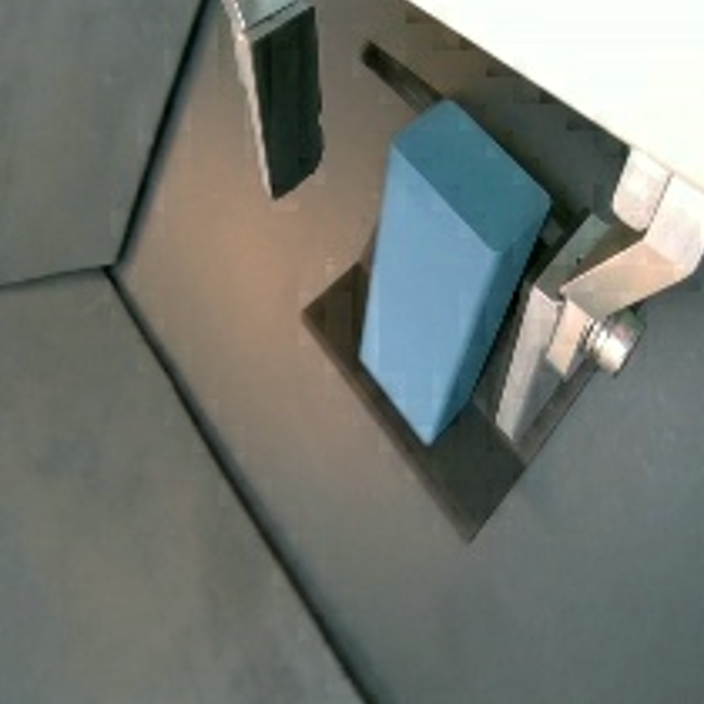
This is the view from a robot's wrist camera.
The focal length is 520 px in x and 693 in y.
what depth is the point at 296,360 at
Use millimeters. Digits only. 324
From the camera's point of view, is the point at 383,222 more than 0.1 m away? Yes
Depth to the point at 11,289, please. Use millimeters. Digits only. 413
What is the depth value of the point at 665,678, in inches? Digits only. 8.8
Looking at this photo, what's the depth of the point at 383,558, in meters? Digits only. 0.299
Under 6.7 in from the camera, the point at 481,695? No
